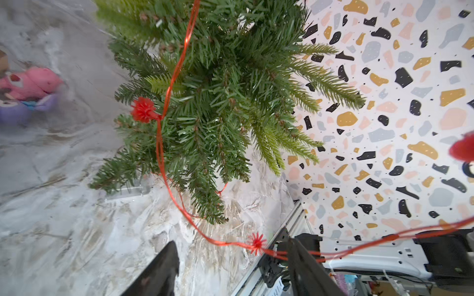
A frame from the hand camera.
What's the left/right, up/down, in/out move that gets the jaws onto the pink toy near column 38, row 84, in cm? Round it. Spell it out.
twenty-nine centimetres left, six centimetres up, twenty centimetres forward

